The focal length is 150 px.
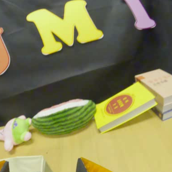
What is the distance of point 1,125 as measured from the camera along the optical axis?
2.718 feet

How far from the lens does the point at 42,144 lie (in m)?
0.57

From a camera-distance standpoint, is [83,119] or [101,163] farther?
[83,119]

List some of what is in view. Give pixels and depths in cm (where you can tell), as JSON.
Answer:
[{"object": "watermelon-slice cushion", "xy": [64, 117], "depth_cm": 56.9}, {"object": "wooden table", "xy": [169, 157]}, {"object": "yellow book", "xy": [124, 106], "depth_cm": 60.9}]

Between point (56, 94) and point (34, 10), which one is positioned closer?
point (34, 10)

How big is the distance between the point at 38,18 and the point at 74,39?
230mm

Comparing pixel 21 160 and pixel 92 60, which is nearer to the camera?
pixel 21 160

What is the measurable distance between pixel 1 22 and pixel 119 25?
0.65m

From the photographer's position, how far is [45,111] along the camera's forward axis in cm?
58.9

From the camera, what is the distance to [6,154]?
0.52 meters

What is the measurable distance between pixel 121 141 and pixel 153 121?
0.19 m

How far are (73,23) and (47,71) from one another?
0.34 metres

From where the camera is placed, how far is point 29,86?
772 millimetres

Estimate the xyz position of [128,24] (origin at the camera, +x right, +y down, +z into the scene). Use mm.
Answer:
(275, -408, 752)

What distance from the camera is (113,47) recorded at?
2.604 ft

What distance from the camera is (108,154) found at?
468 millimetres

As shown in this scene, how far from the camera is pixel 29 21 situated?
662 millimetres

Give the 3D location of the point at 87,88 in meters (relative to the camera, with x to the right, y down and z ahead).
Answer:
(0.008, 0.017, 0.844)
